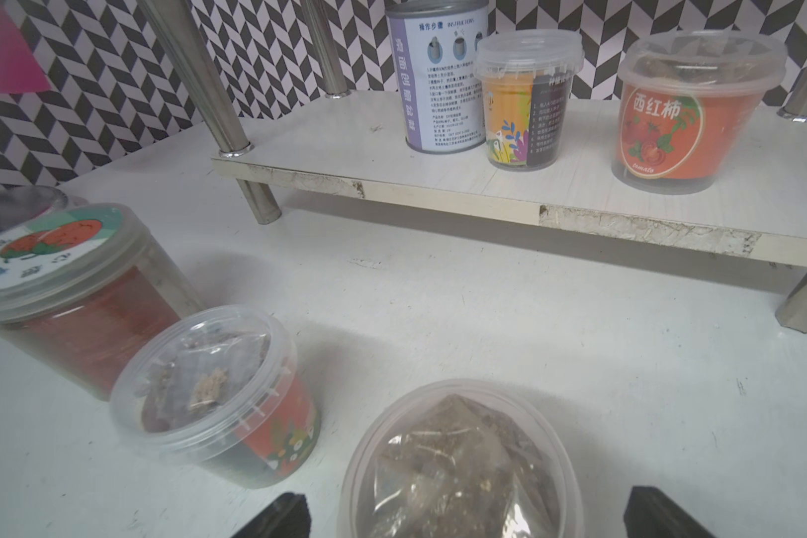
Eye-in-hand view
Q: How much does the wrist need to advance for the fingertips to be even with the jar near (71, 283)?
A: Depth-wise, along the approach, the jar near (71, 283) lies in front of the fingers by 87 mm.
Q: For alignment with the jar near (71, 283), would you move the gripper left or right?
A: To grasp the jar near (71, 283), the jaws have to slide left.
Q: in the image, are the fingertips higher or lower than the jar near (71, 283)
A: In the image, the fingertips appear lower than the jar near (71, 283).
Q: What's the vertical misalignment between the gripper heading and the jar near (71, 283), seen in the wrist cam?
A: The up/down move of the end effector in its own frame that lines it up with the jar near (71, 283) is 26 mm up.
